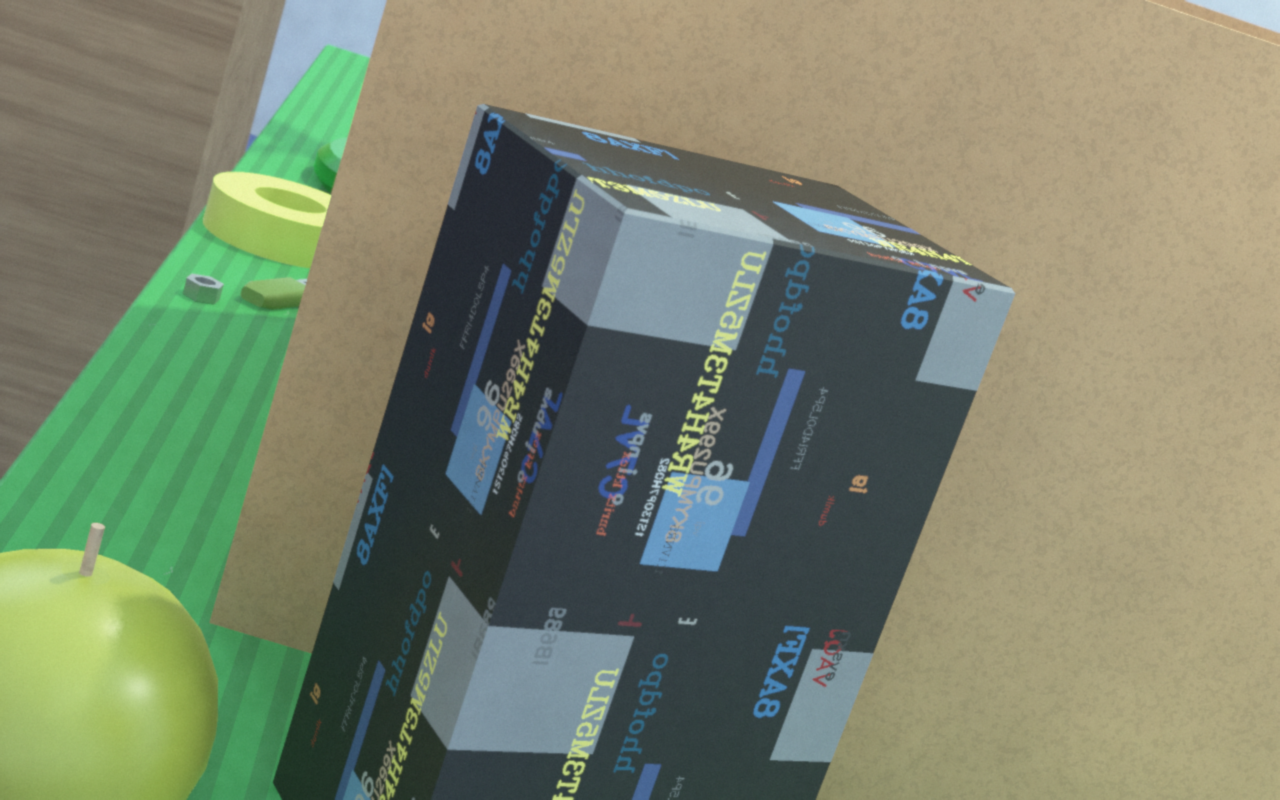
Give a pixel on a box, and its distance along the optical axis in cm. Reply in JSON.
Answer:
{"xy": [637, 481], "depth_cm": 36.7}

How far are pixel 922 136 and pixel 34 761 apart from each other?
0.245 metres

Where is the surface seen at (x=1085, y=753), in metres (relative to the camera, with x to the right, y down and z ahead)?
(0.116, 0.092, 0.513)

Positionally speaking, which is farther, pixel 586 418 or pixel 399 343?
pixel 399 343

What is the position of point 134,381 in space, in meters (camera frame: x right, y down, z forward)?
(-0.166, -0.006, 0.648)

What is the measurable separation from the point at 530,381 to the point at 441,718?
0.223 feet

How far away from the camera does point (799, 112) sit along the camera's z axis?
0.465 meters

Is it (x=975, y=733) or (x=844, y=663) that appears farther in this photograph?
(x=975, y=733)

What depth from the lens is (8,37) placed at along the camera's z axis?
1723 millimetres

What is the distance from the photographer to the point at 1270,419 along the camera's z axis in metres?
0.486

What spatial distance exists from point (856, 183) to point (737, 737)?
14.1cm

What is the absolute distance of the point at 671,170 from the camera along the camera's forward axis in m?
0.393

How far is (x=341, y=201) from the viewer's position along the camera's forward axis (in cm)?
47.2

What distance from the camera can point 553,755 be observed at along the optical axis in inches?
15.17

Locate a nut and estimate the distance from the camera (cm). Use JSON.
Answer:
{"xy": [203, 289], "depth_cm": 74.6}

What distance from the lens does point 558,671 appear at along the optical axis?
0.377 meters

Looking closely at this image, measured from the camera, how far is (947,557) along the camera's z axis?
19.60 inches

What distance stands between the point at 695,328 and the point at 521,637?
0.220 feet

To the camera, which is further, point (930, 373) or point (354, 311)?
point (354, 311)
